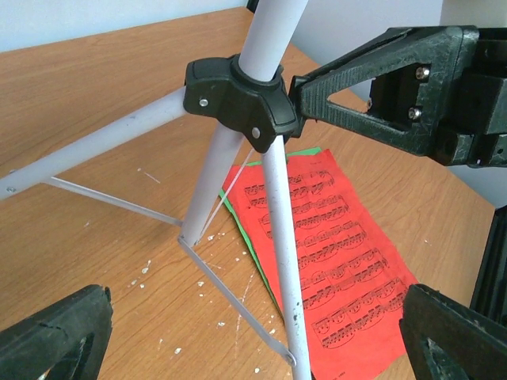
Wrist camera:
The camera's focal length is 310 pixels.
Give the straight-line distance between the green page seen at (312, 150) and the tool tip. Answer: Around 43.9 cm
from the fingertips, is the red sheet-music page seen at (356, 279) under 23 cm away
Return a boolean. Answer: False
